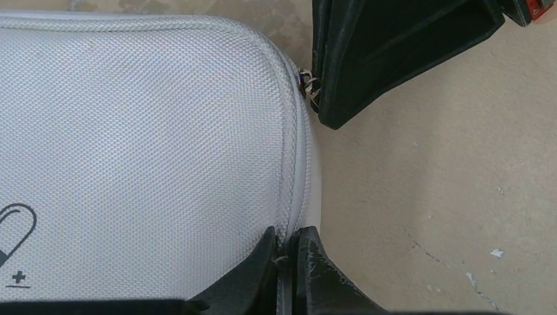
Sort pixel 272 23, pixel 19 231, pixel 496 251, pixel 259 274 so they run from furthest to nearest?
pixel 272 23 → pixel 496 251 → pixel 19 231 → pixel 259 274

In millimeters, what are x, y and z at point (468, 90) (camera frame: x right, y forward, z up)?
(121, 227, 43)

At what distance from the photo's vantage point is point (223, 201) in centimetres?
16.3

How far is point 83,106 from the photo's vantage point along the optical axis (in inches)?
7.03

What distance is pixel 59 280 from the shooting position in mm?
176

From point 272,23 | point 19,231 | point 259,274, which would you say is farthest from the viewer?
point 272,23

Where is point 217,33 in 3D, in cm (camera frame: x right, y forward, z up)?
(-2.5, 16.3, 5.2)

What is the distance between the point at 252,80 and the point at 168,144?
4.6 cm

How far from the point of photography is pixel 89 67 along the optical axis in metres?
0.177

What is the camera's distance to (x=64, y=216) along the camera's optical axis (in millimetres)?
179

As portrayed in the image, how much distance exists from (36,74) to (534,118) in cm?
27.3

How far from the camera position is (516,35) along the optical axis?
228 millimetres

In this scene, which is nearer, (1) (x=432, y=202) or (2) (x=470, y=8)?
(2) (x=470, y=8)

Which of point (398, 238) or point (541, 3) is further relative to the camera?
point (398, 238)

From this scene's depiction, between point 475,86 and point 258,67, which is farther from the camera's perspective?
point 475,86

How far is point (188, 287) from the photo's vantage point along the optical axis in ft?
0.545

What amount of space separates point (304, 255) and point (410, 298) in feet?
0.445

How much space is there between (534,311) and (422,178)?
0.327 feet

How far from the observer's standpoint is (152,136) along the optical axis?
0.170 meters

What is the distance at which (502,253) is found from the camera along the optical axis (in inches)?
8.12

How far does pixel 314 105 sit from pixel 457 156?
0.112 meters

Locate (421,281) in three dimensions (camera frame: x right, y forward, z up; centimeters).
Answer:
(8.6, 21.2, -7.4)
